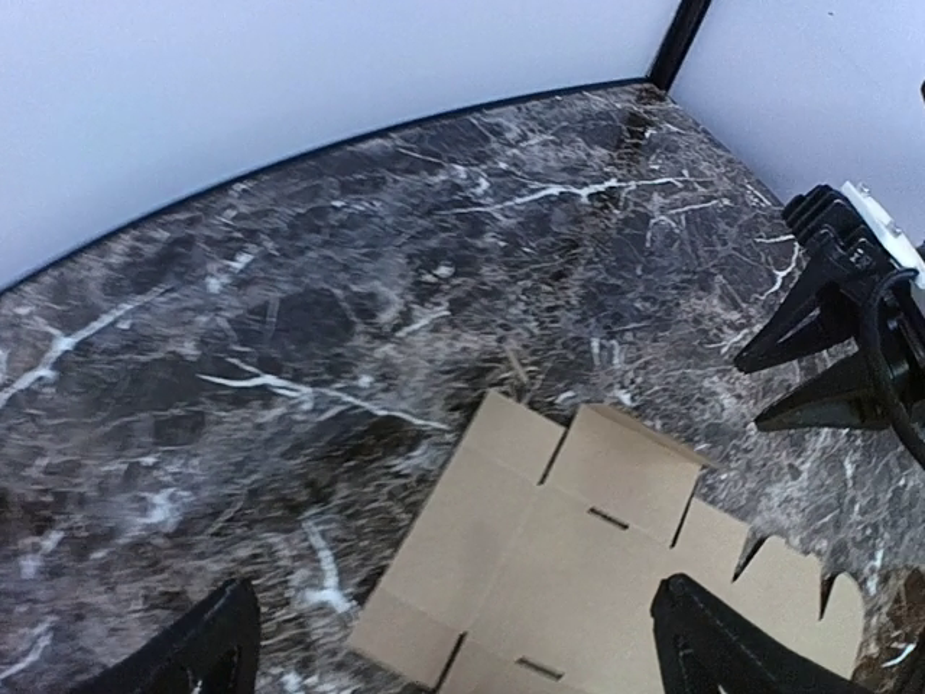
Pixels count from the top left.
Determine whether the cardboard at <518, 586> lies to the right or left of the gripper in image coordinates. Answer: right
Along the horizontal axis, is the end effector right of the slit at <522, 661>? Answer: no
